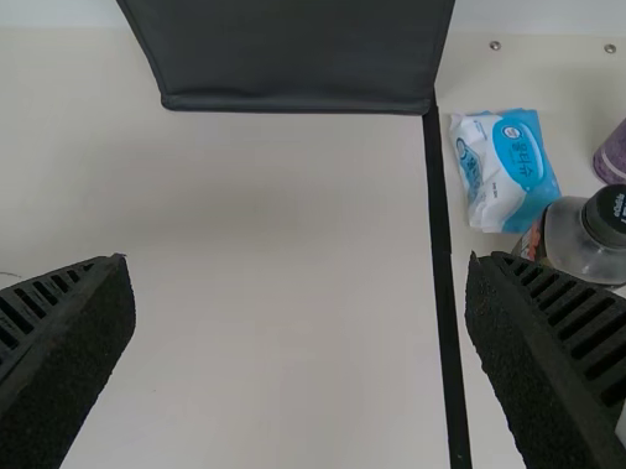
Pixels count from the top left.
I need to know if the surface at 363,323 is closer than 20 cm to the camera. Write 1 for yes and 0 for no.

0

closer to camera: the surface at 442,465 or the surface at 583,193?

surface at 442,465

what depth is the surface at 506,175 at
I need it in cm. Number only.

44.3

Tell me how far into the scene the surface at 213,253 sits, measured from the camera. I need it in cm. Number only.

47.0

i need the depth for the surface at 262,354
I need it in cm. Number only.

42.8

